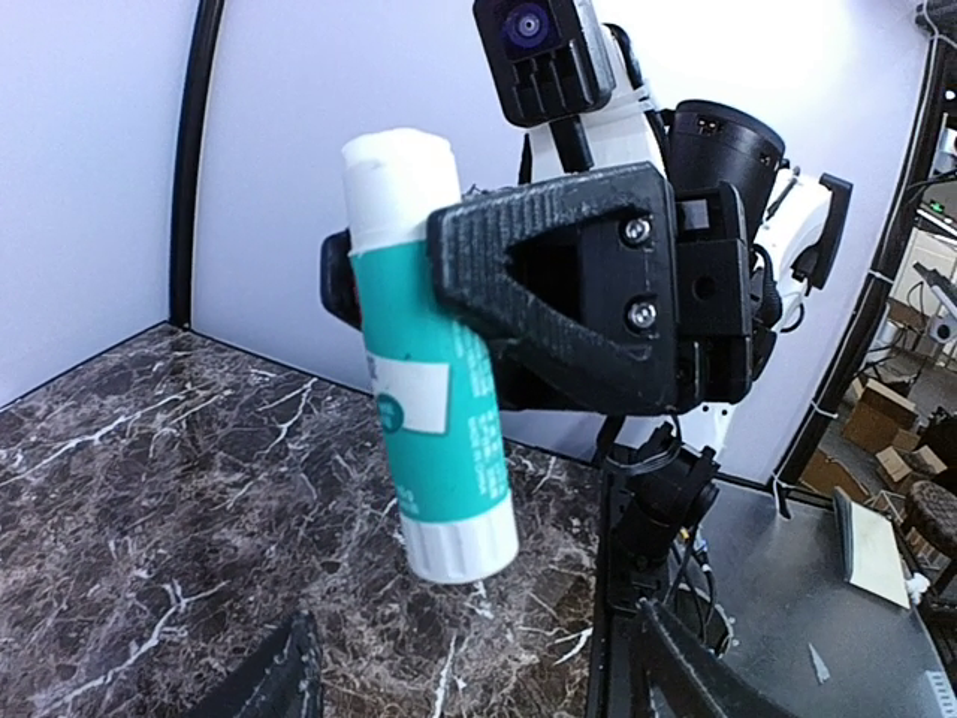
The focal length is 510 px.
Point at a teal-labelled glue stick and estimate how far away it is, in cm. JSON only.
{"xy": [429, 367], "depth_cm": 8.8}
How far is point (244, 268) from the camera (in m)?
0.757
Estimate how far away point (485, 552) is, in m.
0.095
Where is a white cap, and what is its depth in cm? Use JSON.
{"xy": [399, 171], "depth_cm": 8.2}
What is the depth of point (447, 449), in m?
0.091
